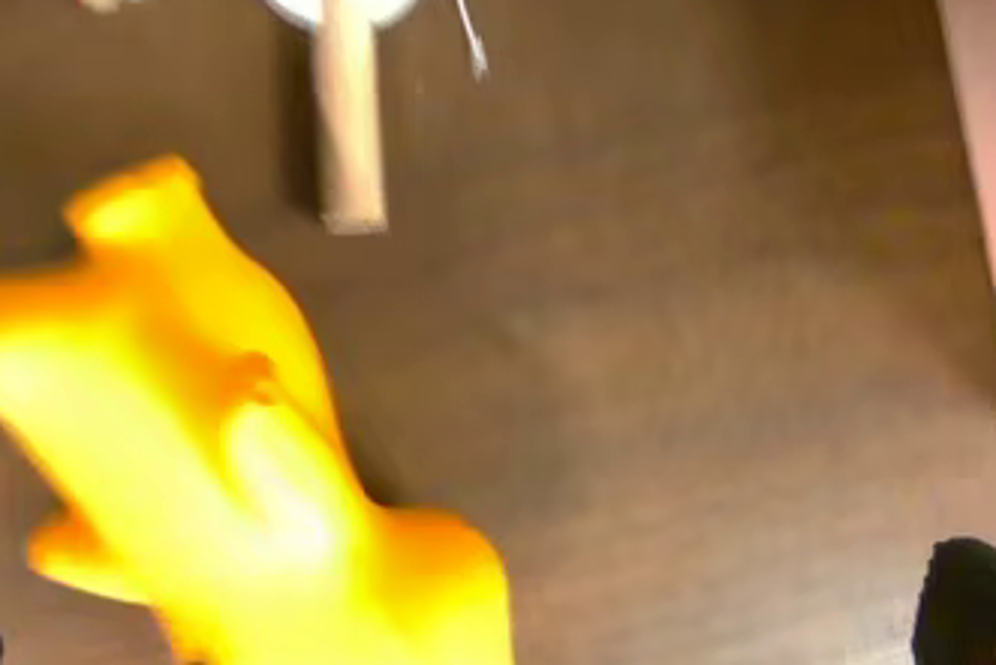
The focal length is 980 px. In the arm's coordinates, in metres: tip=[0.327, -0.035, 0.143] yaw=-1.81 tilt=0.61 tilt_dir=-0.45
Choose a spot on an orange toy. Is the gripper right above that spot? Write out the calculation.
Orange toy: at (136, 353)
Where the gripper would land: (368, 467)
Error right in the image ≈ -0.048 m
Error up in the image ≈ 0.026 m
Image right, in the arm's axes = (cos(yaw), sin(yaw)) = (cos(-1.81), sin(-1.81)) = (-0.237, -0.972)
Image up, in the arm's axes = (-sin(yaw), cos(yaw)) = (0.972, -0.237)
Move = error right × image right + error up × image up = -0.048 × (-0.237, -0.972) + 0.026 × (0.972, -0.237) = (0.037, 0.040) m
Goal = tip + move = (0.327, -0.035) + (0.037, 0.040) = (0.364, 0.005) m
Distance to move = √(0.037² + 0.040²) = 0.054 m
Lined up (within 0.02 m)? 0.054 ≥ 0.02, so no
